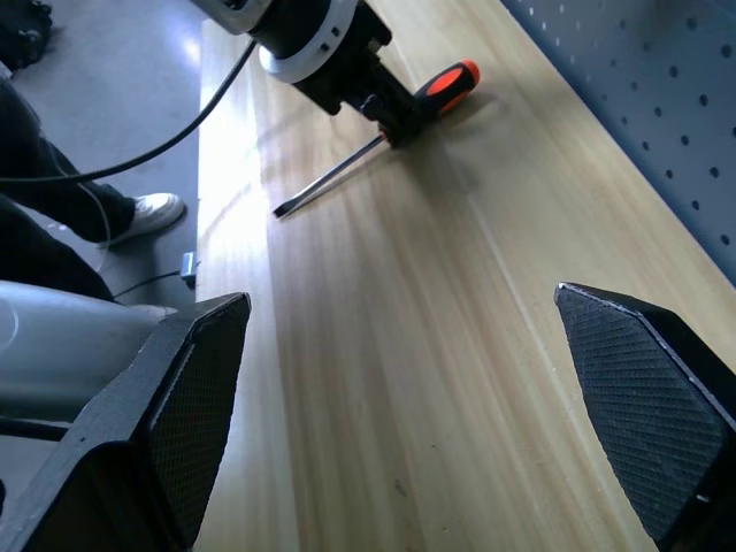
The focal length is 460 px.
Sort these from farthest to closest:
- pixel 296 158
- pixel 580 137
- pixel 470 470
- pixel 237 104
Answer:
pixel 237 104 > pixel 296 158 > pixel 580 137 > pixel 470 470

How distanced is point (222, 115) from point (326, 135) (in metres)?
0.116

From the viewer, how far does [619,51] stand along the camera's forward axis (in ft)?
0.914

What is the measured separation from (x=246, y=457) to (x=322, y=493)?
46 millimetres

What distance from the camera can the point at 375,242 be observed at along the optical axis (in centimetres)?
28.6

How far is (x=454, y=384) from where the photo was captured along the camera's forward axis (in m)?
0.227

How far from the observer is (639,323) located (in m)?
0.075

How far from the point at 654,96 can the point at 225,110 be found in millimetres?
330

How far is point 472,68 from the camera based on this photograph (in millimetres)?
312

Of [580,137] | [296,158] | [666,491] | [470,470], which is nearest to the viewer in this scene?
[666,491]

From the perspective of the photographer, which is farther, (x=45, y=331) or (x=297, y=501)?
(x=45, y=331)

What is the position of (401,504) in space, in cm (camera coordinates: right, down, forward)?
(1.7, 10.4, 20.3)

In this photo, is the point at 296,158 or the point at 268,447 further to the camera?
the point at 296,158

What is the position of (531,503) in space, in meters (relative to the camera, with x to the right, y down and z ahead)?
(0.071, 0.097, 0.191)

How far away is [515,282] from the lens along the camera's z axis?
24.7 cm

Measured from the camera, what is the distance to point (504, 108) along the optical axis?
319 millimetres

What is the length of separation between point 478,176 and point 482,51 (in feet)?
0.439

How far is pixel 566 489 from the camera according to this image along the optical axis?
0.627 ft

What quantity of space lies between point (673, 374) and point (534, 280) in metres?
0.186

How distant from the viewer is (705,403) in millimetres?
61

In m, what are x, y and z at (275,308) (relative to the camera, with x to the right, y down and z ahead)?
(-0.054, 0.021, 0.277)

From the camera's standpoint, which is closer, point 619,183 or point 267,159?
point 619,183

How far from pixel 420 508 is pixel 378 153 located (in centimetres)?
22.9
